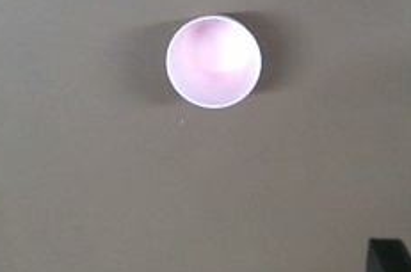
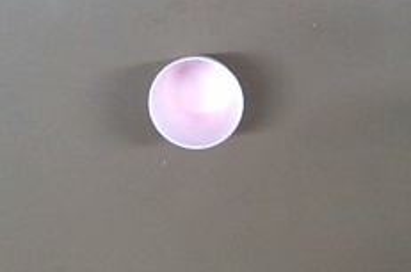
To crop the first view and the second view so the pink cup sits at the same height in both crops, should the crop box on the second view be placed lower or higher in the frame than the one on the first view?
Lower.
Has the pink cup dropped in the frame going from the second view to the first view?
No.
